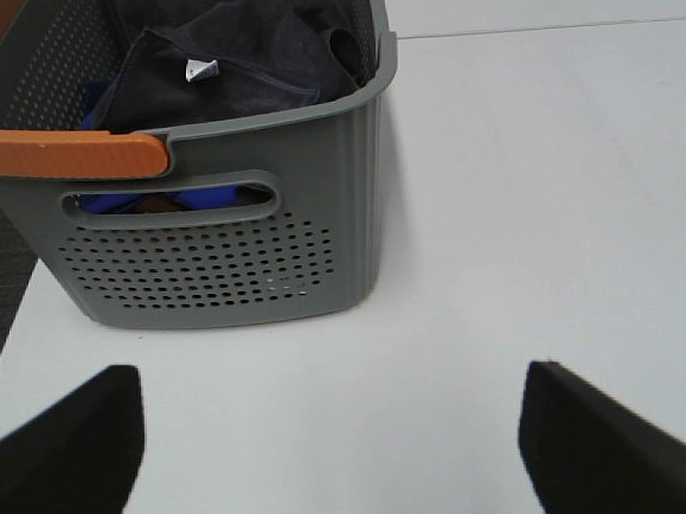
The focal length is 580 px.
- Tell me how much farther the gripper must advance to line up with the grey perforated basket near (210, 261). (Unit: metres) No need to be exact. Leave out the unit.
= 0.25
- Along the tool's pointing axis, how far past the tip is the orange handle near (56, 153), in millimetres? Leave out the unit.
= 192
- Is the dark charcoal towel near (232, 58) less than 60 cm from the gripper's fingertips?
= yes
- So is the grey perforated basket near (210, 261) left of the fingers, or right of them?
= left
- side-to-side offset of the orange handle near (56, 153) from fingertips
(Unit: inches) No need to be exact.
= 5 to the left
